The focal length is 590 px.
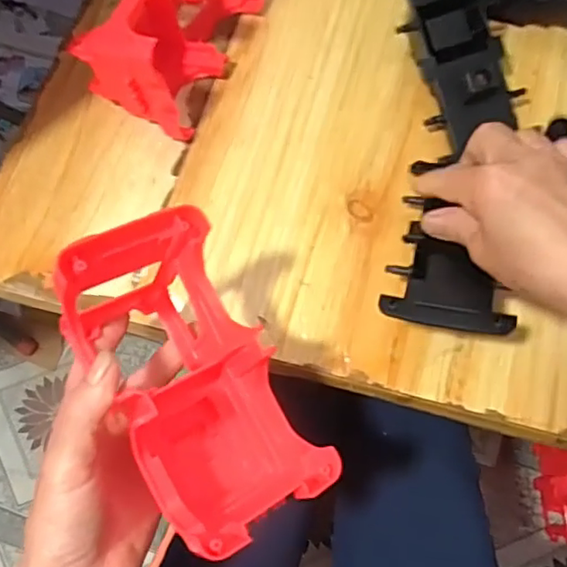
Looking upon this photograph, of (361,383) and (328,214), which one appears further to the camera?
(328,214)

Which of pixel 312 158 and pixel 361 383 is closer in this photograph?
pixel 361 383

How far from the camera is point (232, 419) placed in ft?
1.034

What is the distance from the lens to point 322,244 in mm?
417

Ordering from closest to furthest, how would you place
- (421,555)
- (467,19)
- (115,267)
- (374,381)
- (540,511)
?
(115,267)
(374,381)
(421,555)
(467,19)
(540,511)

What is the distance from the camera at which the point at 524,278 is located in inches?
12.08

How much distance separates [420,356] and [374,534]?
15.2 centimetres

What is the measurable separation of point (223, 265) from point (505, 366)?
0.194 meters

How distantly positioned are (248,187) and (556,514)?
2.318 feet

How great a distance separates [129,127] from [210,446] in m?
0.264

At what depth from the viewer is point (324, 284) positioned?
0.405 m

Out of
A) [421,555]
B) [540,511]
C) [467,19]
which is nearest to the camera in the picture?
[421,555]

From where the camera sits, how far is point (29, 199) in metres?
0.425

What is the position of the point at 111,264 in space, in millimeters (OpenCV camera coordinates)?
(-86, -9, 287)

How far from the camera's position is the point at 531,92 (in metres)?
0.479

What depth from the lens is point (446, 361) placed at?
15.08 inches

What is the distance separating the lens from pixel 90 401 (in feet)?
0.821

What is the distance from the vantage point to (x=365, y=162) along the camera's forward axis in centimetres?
44.8

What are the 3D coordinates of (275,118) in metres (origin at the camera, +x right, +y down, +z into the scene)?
(-0.008, -0.122, 0.464)

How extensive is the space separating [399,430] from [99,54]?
0.345 m

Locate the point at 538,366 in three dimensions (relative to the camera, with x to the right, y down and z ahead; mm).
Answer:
(160, 54, 385)

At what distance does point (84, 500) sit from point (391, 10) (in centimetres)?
43.9

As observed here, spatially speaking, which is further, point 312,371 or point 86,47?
point 86,47
